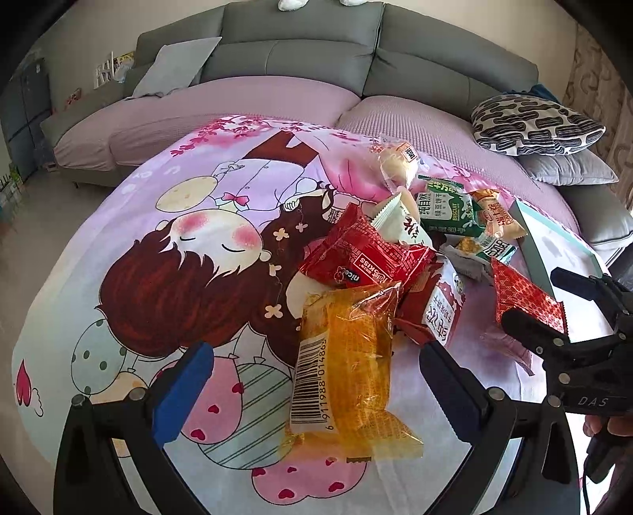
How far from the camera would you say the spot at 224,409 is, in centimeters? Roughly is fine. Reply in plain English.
The camera is separated from the spot at 224,409 by 12 cm.
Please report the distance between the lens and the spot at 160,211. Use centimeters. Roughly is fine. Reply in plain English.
From where the picture was taken, the spot at 160,211 is about 20 cm away.
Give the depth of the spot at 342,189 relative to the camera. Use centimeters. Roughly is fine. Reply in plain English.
The camera is separated from the spot at 342,189 by 25 cm.
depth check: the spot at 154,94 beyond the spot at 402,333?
Yes
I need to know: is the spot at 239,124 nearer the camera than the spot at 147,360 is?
No
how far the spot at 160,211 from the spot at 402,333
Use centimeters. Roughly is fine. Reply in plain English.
The actual distance between the spot at 160,211 and the spot at 402,333 is close to 25 cm.
